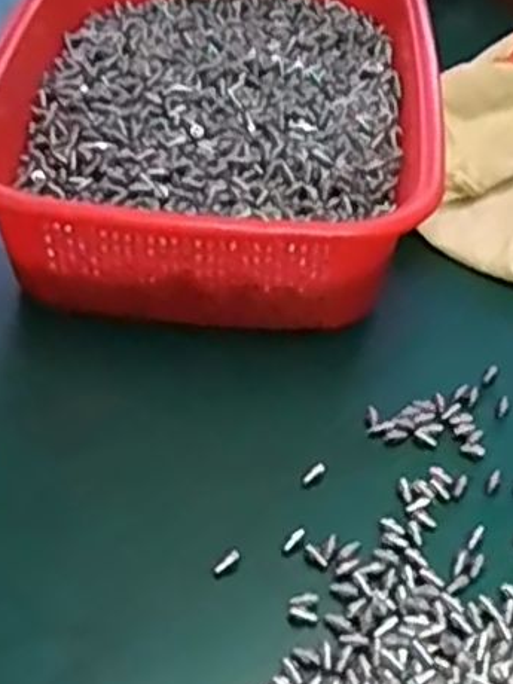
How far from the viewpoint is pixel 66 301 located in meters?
0.420

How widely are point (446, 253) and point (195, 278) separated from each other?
0.140 metres

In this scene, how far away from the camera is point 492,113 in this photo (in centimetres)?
49.2

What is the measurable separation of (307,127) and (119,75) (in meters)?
0.098

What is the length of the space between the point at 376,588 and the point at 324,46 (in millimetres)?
326

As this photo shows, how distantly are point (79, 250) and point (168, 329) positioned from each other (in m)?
0.062

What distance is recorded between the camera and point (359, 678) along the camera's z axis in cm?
29.8

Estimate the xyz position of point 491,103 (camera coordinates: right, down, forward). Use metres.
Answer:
(0.125, -0.127, 0.494)

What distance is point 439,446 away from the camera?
0.375 meters

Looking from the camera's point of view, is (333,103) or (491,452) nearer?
(491,452)

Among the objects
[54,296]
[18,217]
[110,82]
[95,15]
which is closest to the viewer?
[18,217]

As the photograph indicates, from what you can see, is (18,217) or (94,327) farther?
(94,327)

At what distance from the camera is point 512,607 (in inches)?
12.53

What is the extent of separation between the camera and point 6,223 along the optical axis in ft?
1.243

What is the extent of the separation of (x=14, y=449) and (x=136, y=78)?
0.191 meters

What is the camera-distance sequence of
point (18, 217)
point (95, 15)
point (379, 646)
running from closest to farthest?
point (379, 646)
point (18, 217)
point (95, 15)

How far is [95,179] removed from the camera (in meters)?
0.426

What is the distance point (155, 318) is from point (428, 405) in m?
0.129

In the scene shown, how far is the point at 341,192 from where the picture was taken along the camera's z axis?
1.399 ft

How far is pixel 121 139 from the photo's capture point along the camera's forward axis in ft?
1.446

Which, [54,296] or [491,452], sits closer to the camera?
[491,452]

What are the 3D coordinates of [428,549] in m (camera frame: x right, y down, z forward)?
(0.063, 0.076, 0.336)

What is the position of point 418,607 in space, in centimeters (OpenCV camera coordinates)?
(5.6, 9.2, 31.7)
